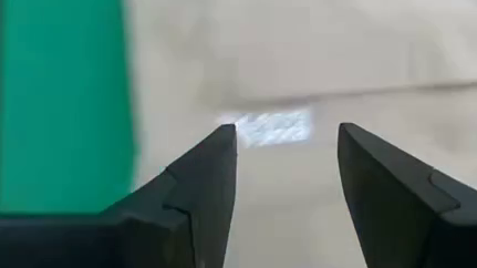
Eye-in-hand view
Does the hand's line of travel pass the small white label seen at 266,126 at a distance of 40 millimeters or less? Return JSON.
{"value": false}
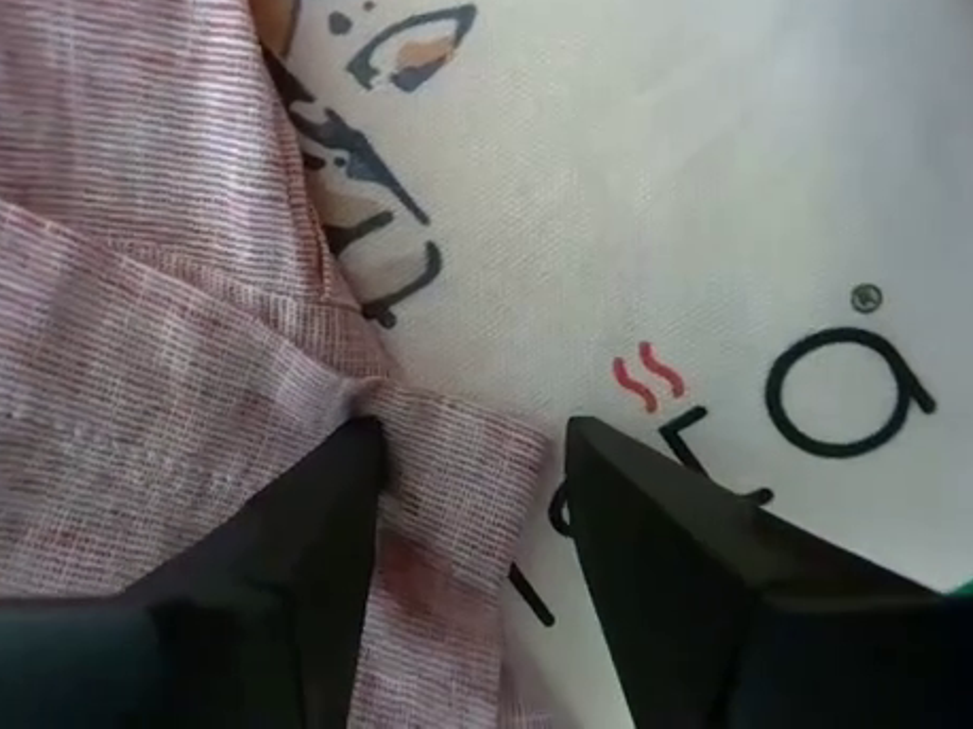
Does the hand's line of travel pass the white printed tote bag seen at 695,198 at a distance of 30 millimeters or less? Return JSON.
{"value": false}
